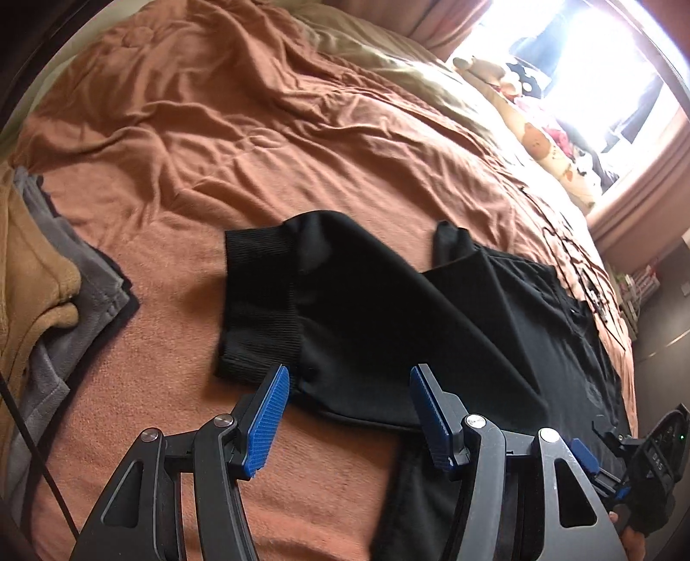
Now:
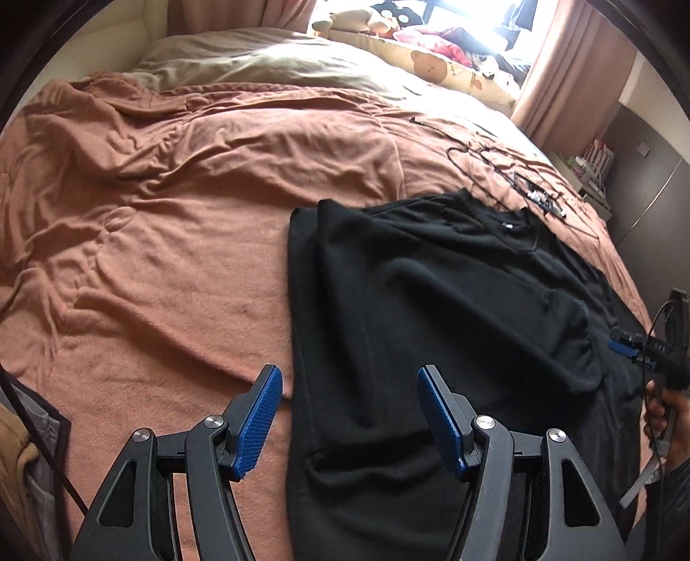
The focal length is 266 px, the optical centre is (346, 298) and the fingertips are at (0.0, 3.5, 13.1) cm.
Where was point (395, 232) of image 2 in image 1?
[504, 277]
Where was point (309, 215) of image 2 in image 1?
[454, 233]
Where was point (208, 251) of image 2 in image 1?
[365, 216]
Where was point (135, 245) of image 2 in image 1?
[286, 170]
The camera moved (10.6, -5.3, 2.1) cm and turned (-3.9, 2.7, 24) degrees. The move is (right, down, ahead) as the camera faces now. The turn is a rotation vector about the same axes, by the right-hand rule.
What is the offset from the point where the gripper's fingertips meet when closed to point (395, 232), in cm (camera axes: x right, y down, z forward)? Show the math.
Same point in image 1: (504, 277)
Lens distortion: too large to triangulate
Depth by eye ≈ 27.5 cm
Right of the camera ≈ 5.2 cm
Down from the camera ≈ -7.1 cm
From the fingertips = (right, down, depth) − fingertips = (5.2, -7.1, 27.5) − (0.0, 3.5, 13.1) = (5.2, -10.6, 14.4) cm
If I closed now, would that point be between the fingertips? no
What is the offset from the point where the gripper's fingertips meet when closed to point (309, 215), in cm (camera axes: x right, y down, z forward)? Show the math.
Same point in image 1: (454, 233)
Lens distortion: too large to triangulate
Depth by eye ≈ 26.7 cm
Right of the camera ≈ -3.9 cm
Down from the camera ≈ -8.6 cm
From the fingertips = (right, down, depth) − fingertips = (-3.9, -8.6, 26.7) − (0.0, 3.5, 13.1) = (-3.9, -12.1, 13.6) cm
If I closed now, would that point be between the fingertips? no
